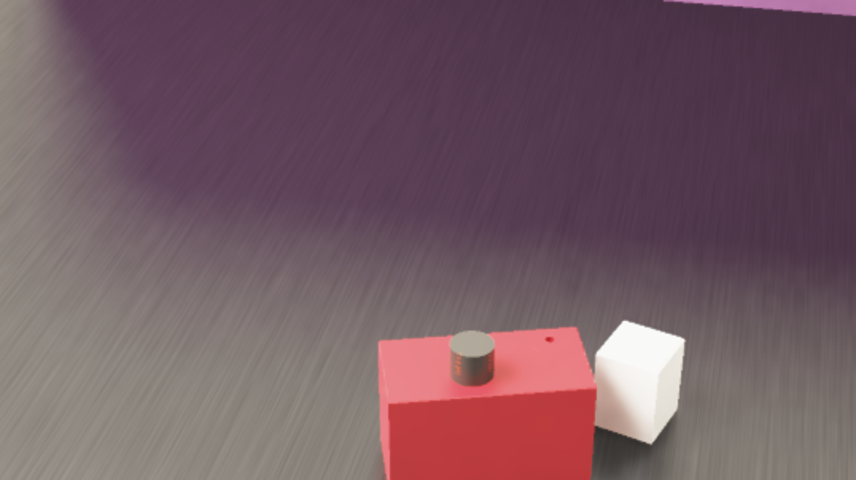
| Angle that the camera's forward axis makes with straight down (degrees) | 59 |
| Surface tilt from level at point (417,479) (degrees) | 90 |
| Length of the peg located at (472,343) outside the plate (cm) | 1.7 |
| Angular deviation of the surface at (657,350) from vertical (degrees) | 90 |
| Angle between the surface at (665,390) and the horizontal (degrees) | 90 |
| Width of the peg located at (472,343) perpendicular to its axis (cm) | 2.1 |
